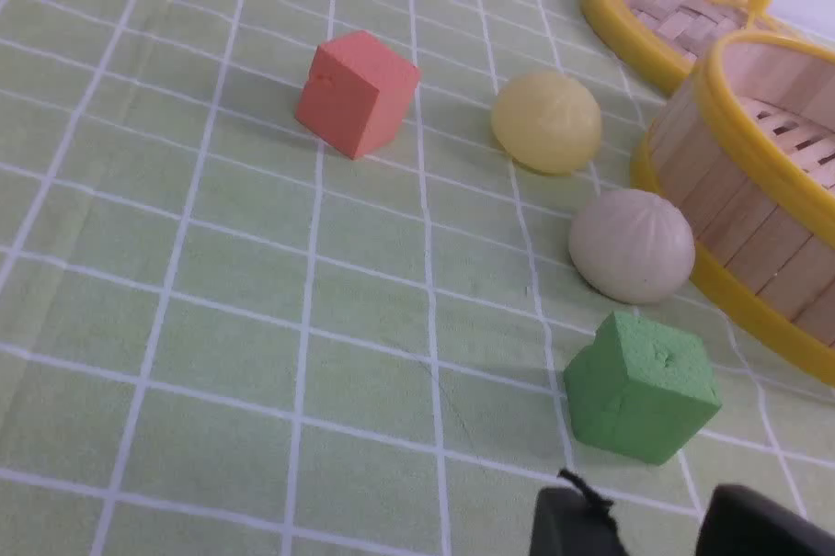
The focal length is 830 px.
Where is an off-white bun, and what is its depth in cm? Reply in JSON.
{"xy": [631, 244], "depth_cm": 33.7}
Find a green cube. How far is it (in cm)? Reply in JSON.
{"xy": [640, 389], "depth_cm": 26.6}
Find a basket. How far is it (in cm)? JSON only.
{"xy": [772, 249], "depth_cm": 35.2}
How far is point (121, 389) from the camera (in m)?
0.24
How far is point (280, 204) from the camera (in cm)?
31.8
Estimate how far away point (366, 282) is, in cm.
30.4
